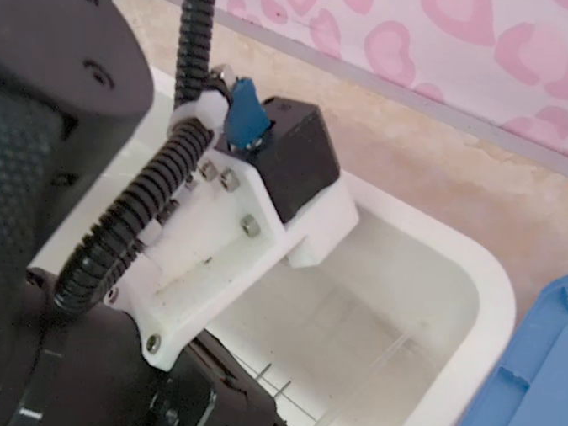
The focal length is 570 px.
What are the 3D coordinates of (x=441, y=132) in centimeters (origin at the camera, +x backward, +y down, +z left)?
(-52.2, -6.0, -13.6)

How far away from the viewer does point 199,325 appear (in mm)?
173

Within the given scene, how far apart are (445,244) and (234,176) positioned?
99mm

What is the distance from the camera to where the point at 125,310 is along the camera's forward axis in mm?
180

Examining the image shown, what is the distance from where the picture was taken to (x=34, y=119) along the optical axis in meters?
0.09

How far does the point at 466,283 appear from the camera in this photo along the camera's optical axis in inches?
8.95

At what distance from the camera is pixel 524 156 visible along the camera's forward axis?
49.6 cm

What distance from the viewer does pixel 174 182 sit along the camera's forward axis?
0.508ft

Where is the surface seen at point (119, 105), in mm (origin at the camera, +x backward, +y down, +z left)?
(-104, -17, 29)

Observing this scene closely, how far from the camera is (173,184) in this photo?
6.04 inches

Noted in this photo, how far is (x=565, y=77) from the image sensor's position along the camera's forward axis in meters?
0.48

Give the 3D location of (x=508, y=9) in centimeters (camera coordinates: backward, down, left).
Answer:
(-48.0, -14.1, -17.2)

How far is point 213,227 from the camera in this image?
7.42 inches

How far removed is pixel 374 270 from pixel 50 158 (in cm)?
19.7

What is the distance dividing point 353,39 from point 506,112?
165 mm
